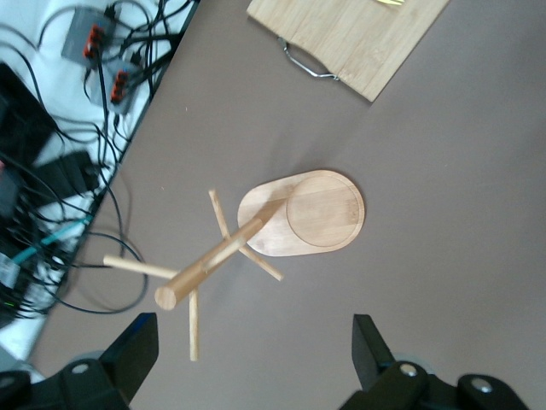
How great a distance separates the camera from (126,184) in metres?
0.651

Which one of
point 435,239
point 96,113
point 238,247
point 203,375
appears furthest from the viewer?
point 203,375

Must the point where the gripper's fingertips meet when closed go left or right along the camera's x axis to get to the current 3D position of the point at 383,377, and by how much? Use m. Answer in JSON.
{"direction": "right", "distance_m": 0.044}

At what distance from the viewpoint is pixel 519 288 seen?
50.2cm

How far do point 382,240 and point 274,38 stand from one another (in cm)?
36.8

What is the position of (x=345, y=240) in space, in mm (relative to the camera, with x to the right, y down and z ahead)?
(116, 53, 548)

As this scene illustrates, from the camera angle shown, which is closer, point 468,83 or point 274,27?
point 468,83

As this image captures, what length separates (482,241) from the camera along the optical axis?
19.76 inches

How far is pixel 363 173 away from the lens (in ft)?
1.730

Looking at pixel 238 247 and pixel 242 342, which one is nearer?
pixel 238 247

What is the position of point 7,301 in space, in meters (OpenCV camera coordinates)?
(-0.624, 0.217, 0.763)

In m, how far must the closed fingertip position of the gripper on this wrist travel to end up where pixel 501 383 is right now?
0.103

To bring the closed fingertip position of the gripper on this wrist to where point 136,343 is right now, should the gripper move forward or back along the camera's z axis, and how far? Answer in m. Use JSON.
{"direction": "back", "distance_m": 0.034}

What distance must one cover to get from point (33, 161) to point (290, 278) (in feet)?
1.950

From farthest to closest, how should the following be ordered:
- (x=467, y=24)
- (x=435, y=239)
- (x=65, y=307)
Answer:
1. (x=65, y=307)
2. (x=435, y=239)
3. (x=467, y=24)

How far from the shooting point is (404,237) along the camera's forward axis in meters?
0.532

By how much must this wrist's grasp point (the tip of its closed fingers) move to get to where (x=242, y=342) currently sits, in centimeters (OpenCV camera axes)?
(-5.6, 20.4, 49.4)

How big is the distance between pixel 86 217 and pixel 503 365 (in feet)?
2.687

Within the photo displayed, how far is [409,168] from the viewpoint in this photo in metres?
0.508

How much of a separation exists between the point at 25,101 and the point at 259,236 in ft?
1.849

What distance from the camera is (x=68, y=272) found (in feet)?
2.425

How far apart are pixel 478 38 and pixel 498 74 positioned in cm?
5.7

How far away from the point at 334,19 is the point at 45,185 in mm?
633

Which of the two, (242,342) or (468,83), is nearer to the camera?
(468,83)

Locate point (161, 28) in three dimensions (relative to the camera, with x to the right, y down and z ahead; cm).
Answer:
(-19.7, -31.2, 56.8)

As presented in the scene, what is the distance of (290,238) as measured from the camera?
0.573 metres

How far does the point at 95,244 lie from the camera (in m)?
0.702
